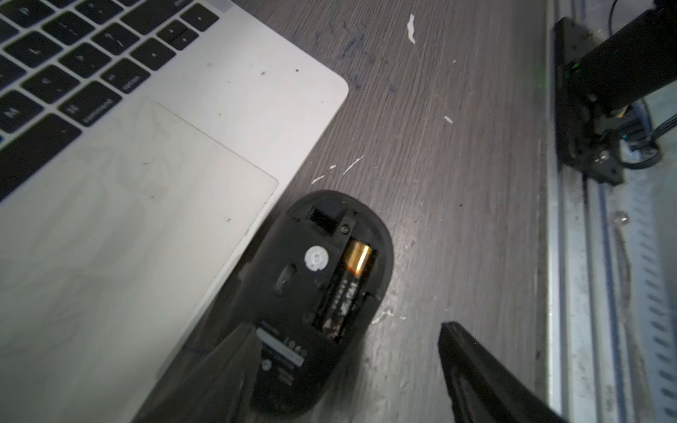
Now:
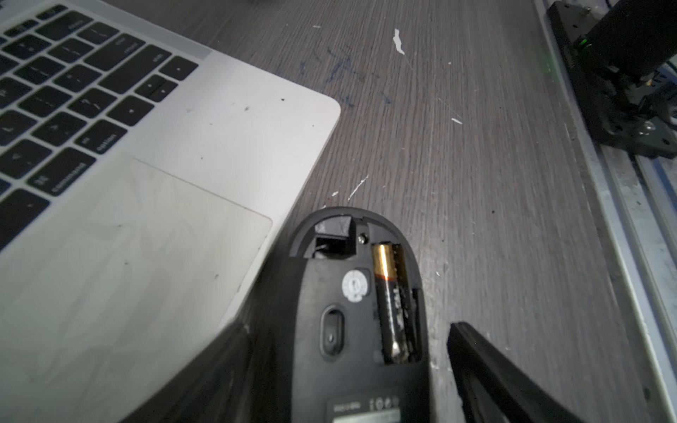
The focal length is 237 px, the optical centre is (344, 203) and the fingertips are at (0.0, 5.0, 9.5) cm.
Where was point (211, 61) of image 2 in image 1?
[231, 16]
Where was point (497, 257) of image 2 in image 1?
[455, 242]
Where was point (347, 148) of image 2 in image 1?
[348, 127]
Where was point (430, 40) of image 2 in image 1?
[441, 33]
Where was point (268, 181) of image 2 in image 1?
[277, 145]
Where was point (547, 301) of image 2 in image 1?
[485, 281]
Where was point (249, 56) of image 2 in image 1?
[267, 16]
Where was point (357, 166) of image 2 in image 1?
[355, 146]
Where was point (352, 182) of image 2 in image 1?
[349, 159]
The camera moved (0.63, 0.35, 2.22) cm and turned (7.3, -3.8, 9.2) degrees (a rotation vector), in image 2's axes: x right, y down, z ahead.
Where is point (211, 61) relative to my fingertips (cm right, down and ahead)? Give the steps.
In image 1: (231, 16)
Lens distortion: small
Corrected for the turn = (231, 16) rotated by (-7.3, 3.8, -9.2) degrees = (235, 82)
Parallax in x = 235 - 211 = 24 px
Pixels from centre = 235 - 344 = -109 px
Depth = (focal length · move right - pixels from centre · move ahead) / parallax = (237 · 0.63 - (-109) · 2.22) / 24 = (149.31 - (-241.98)) / 24 = 391.29 / 24 = 16.3 cm
Right of the camera ≈ -9.2 cm
Down from the camera ≈ -9.2 cm
Offset = (right, down, depth) - fingertips = (-9.2, -9.2, 16.3) - (0.0, 5.0, 9.5) = (-9.2, -14.2, 6.8) cm
If I closed now, would that point be between the fingertips? no
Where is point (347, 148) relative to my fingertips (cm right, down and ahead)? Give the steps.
In image 1: (348, 127)
Lens distortion: small, but non-square pixels can throw off triangulation
Depth ≈ 14.9 cm
Right of the camera ≈ 0.2 cm
Down from the camera ≈ -3.2 cm
Offset = (right, down, depth) - fingertips = (0.2, -3.2, 14.9) - (0.0, 5.0, 9.5) = (0.2, -8.2, 5.4) cm
If I closed now, would that point be between the fingertips? no
